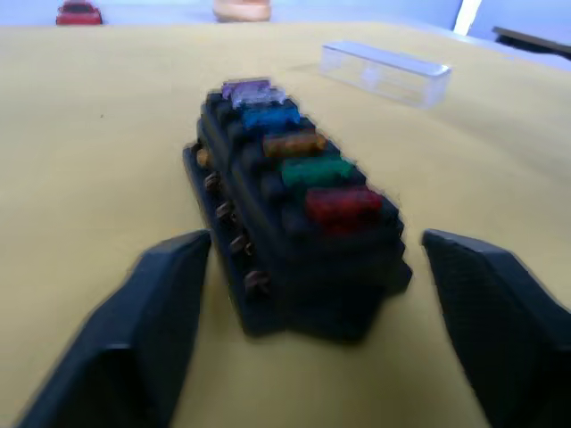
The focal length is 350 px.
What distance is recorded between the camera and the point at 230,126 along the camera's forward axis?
0.412 feet

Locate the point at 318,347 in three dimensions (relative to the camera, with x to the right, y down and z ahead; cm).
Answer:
(0.9, 3.6, 9.5)

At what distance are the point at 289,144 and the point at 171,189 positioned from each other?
6.1 centimetres

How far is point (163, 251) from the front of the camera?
7.8 cm

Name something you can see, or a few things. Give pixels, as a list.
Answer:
- clear cover (385,70)

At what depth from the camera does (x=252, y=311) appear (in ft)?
0.29

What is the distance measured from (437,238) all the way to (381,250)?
1.5 cm

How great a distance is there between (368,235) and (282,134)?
4.8 cm

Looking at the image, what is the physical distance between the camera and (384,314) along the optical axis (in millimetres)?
100

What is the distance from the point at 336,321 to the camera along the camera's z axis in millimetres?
88

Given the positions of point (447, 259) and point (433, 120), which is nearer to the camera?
point (447, 259)

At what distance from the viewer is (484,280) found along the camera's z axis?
69mm

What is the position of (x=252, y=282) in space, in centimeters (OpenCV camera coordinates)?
(-0.8, 1.7, 9.0)

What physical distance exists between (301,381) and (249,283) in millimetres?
28

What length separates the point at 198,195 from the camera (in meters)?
0.13

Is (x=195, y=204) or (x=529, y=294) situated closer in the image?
(x=529, y=294)

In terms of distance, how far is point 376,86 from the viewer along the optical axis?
0.895 ft

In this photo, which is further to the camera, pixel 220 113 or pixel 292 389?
pixel 220 113
